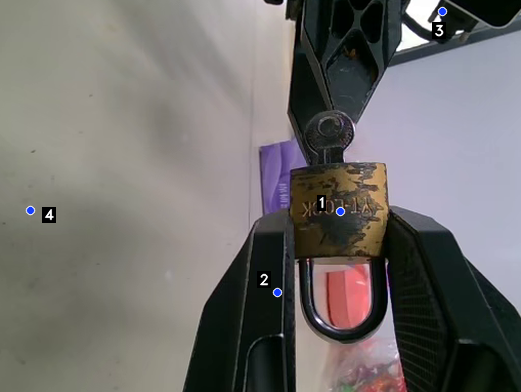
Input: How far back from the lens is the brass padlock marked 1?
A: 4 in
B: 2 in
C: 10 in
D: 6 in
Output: A
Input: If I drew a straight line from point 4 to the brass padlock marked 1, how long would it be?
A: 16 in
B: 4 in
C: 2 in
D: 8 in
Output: B
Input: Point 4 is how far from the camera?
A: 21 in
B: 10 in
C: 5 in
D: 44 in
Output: C
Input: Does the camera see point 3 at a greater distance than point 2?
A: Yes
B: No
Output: A
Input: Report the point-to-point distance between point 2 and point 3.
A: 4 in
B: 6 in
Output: B
